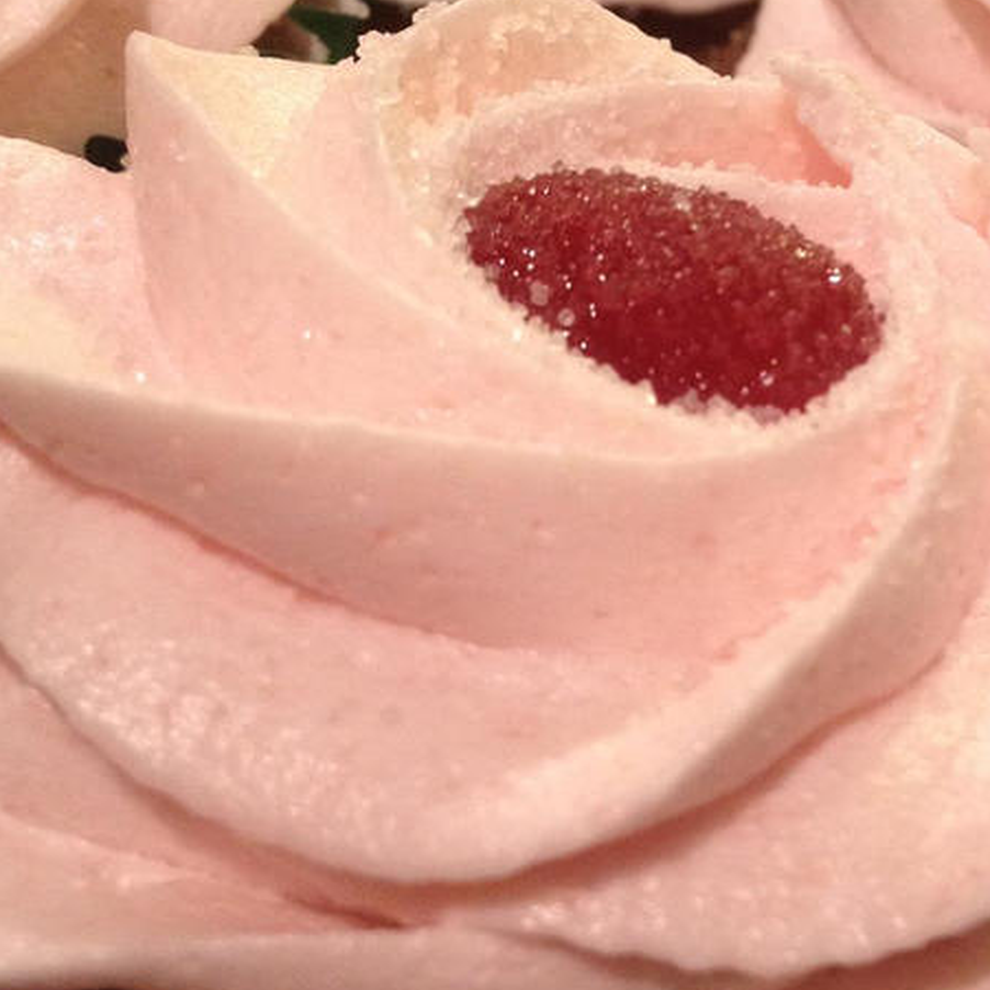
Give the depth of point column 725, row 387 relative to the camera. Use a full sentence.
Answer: Point column 725, row 387 appears at a camera distance of 18.2 centimeters.
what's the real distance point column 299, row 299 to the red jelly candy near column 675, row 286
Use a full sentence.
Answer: The distance of point column 299, row 299 from the red jelly candy near column 675, row 286 is about 1.9 centimeters.
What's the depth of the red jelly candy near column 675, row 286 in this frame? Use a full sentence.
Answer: The red jelly candy near column 675, row 286 has a depth from the camera of 18.3 centimeters.
